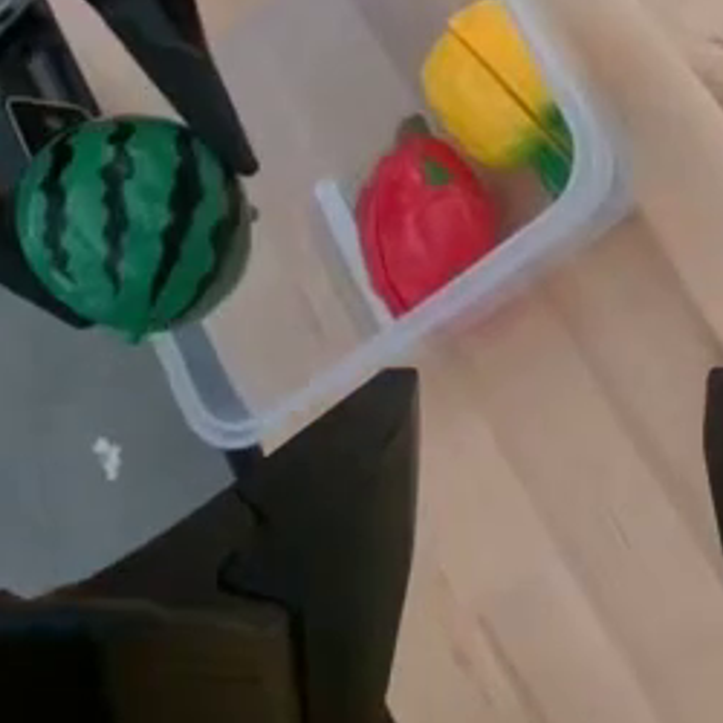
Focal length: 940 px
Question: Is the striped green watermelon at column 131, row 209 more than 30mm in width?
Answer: Yes.

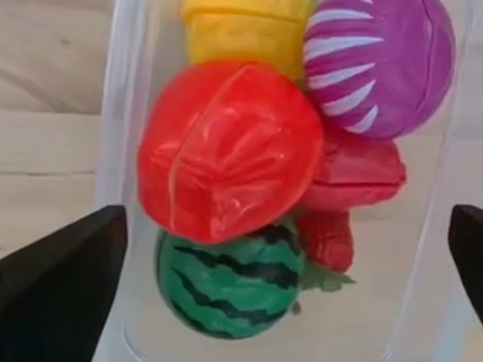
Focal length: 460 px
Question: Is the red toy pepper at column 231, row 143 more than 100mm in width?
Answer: No.

